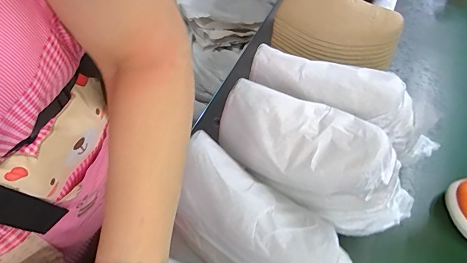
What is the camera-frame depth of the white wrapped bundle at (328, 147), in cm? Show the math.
Edge pixels: (229, 94), (409, 215)
Physical size parallel to the image plane ≈ 27.2 cm
Size in pixels = √((409 − 229)² + (215 − 94)²) = 217 px
Focal length ≈ 350 px
Distance from the camera = focal length × physical size ÷ size in pixels = 350 × 27.2 ÷ 217 = 43.9 cm
